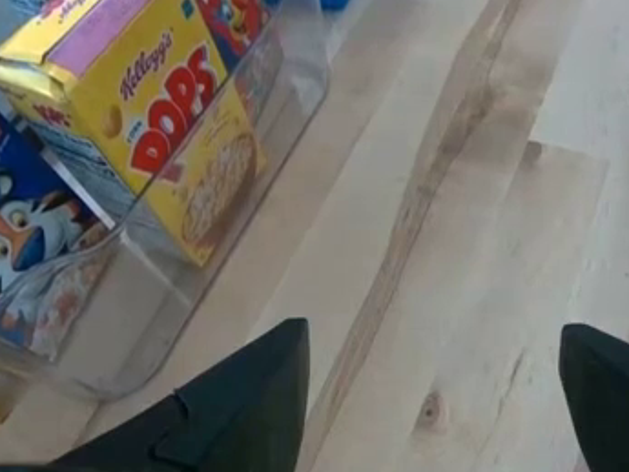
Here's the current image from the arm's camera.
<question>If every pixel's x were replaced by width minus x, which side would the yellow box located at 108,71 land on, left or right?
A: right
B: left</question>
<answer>A: right</answer>
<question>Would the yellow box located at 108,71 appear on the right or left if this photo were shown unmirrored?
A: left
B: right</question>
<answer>A: left</answer>
